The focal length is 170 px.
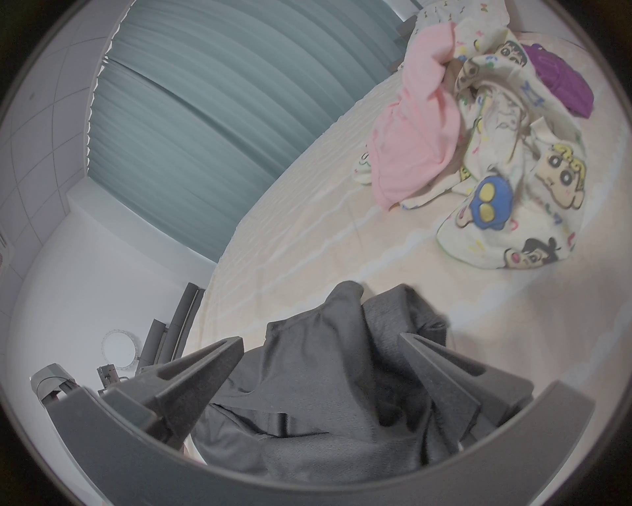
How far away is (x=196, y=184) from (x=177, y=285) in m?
1.332

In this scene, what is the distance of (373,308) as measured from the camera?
0.118 metres

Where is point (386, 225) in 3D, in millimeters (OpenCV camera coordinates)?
(79, -31, 181)

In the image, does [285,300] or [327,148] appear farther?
[327,148]

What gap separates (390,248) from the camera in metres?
0.162

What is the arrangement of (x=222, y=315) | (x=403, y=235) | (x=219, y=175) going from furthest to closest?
(x=219, y=175), (x=222, y=315), (x=403, y=235)

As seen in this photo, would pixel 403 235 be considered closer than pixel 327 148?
Yes

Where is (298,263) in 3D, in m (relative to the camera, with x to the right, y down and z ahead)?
(-0.029, 0.017, 0.283)

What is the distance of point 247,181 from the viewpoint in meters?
1.483

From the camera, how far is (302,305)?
0.710ft

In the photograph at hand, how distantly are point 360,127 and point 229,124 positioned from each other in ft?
4.051

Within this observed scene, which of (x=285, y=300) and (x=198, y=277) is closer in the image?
(x=285, y=300)

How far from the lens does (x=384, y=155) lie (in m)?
0.175

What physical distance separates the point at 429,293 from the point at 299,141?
1.464 metres

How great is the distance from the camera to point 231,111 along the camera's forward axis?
1.011 metres

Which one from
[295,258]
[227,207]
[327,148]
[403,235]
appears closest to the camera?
[403,235]

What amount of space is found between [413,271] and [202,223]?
230.4 centimetres

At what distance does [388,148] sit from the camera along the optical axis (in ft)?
0.550

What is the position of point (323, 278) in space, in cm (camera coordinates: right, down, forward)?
(1.0, 3.2, 21.5)

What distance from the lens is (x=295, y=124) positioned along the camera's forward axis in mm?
1119

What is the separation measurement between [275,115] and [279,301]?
1.401 metres

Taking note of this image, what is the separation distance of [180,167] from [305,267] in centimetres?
190.1

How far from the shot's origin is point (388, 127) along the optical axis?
6.74 inches
